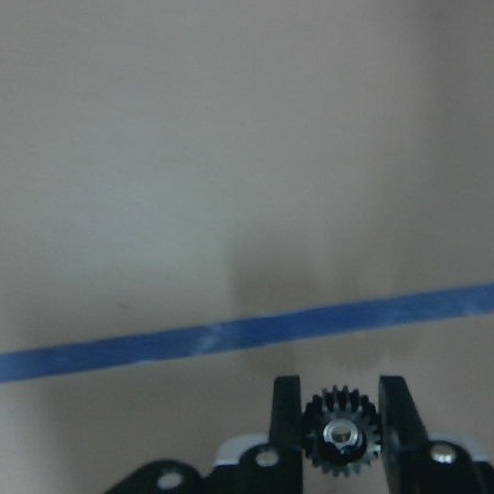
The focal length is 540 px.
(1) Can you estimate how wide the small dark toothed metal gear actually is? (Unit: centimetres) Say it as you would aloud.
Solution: Two centimetres.
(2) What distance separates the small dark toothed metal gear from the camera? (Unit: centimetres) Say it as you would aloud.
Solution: Fourteen centimetres.
